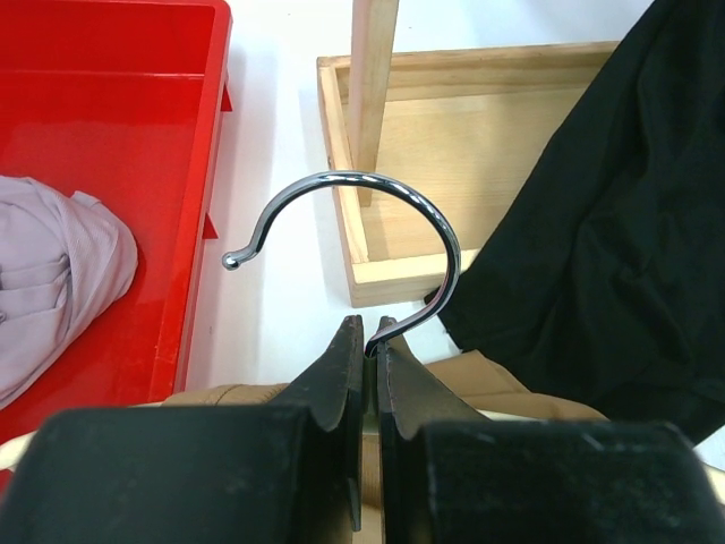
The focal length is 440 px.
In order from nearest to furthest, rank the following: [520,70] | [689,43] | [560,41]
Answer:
1. [689,43]
2. [520,70]
3. [560,41]

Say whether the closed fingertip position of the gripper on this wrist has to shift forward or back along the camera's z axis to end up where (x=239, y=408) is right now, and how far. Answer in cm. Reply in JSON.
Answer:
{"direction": "back", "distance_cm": 11.5}

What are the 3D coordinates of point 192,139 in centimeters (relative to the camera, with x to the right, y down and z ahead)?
(-17.1, -12.8, 42.5)

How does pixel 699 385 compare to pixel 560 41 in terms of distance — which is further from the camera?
pixel 560 41

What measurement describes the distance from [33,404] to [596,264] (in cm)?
42.4

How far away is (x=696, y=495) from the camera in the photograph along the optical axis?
3.0cm

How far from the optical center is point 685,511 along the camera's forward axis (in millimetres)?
29

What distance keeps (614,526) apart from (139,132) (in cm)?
48.6

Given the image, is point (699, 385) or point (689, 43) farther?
point (699, 385)

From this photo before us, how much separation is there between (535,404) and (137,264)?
1.076 feet

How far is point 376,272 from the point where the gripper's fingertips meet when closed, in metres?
0.17

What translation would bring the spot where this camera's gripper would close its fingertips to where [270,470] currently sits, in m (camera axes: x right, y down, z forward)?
(-0.008, -0.005, -0.117)

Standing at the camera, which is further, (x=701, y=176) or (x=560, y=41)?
(x=560, y=41)

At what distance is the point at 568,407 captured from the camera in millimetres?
303

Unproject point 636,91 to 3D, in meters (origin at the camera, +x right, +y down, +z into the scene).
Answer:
(0.198, -0.134, 0.324)

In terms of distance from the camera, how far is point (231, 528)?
0.03m

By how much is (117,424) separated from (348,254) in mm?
307

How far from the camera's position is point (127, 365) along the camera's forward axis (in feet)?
1.08

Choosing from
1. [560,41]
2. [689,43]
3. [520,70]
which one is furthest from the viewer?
[560,41]

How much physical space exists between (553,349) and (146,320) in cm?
31.8

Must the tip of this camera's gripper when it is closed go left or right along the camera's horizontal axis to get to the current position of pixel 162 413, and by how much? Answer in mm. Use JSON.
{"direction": "left", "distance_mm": 17}

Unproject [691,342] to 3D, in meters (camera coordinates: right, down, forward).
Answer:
(0.244, 0.053, 0.330)

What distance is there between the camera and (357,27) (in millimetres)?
268

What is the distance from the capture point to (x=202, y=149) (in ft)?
1.08

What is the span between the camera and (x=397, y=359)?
105mm

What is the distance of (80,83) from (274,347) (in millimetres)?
350

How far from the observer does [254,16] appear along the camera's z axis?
515 millimetres
